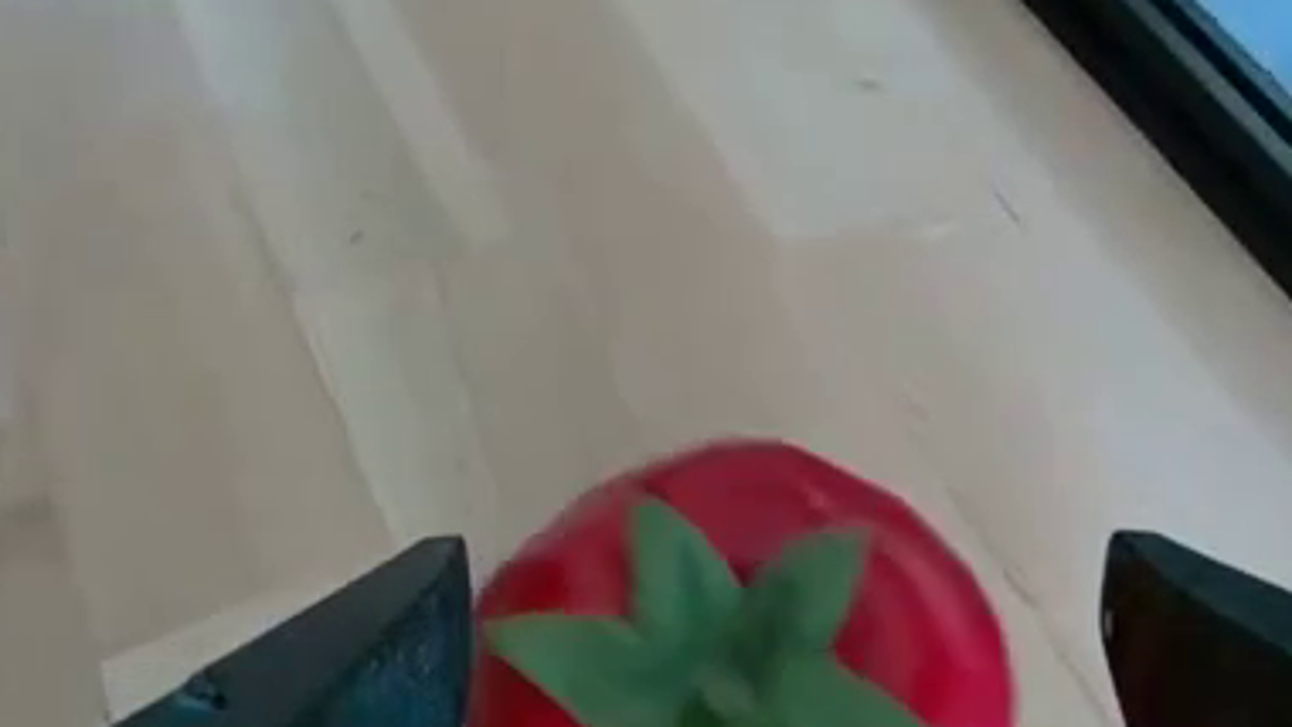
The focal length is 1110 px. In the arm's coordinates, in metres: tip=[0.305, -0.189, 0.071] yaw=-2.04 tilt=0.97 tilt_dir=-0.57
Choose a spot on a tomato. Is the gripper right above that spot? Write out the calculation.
Tomato: at (725, 698)
Going straight down, the gripper lands at: (749, 642)
Gap right in the image ≈ -0.003 m
Gap up in the image ≈ -0.007 m
Image right, in the arm's axes = (cos(yaw), sin(yaw)) = (cos(-2.04), sin(-2.04)) = (-0.452, -0.892)
Image up, in the arm's axes = (-sin(yaw), cos(yaw)) = (0.892, -0.452)
Move = gap right × image right + gap up × image up = -0.003 × (-0.452, -0.892) + (-0.007) × (0.892, -0.452) = (-0.005, 0.006) m
Target = tip + move = (0.305, -0.189) + (-0.005, 0.006) = (0.300, -0.183) m
Length of the move = √((-0.005)² + 0.006²) = 0.008 m
Lined up (within 0.02 m)? 0.008 < 0.02, so yes
